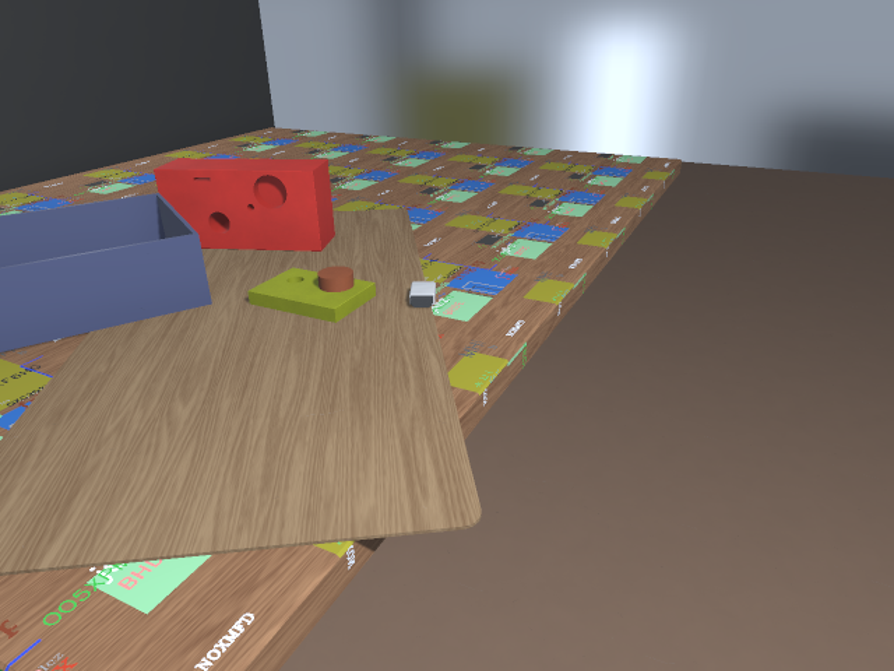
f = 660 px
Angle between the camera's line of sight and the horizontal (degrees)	27°
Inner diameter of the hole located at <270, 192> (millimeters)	40 millimetres
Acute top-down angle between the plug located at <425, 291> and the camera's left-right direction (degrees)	89°
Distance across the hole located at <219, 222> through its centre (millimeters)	27 millimetres
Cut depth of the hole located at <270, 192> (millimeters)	14 millimetres
